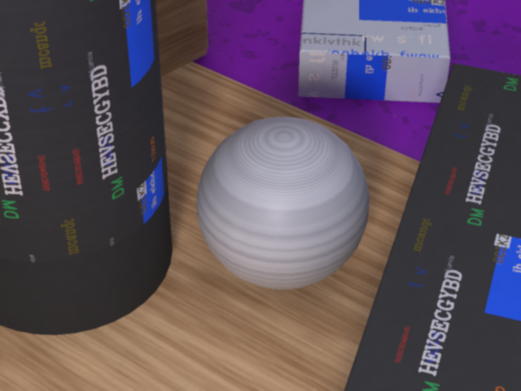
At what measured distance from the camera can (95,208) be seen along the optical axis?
1.338 feet

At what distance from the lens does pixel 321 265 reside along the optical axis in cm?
43.0

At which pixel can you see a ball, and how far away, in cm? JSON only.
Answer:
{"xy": [282, 203], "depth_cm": 41.7}

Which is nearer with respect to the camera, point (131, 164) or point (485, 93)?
point (131, 164)

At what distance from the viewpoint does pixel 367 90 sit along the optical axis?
0.55m

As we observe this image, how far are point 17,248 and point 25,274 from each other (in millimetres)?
13

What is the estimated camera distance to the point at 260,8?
2.014 feet

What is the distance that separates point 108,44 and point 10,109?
37mm

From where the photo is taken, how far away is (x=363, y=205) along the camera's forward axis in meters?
0.44

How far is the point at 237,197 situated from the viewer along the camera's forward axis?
16.60 inches

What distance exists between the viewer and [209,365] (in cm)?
43.4

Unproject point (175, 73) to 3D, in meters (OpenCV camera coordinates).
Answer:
(-0.042, -0.059, 0.568)

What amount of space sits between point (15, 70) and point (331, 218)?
0.13 meters

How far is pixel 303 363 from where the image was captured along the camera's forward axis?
0.43 metres

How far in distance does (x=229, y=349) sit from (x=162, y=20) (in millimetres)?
180

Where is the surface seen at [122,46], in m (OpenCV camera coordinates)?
(-0.045, -0.048, 0.375)

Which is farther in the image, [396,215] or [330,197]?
[396,215]

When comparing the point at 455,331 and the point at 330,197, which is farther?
the point at 330,197
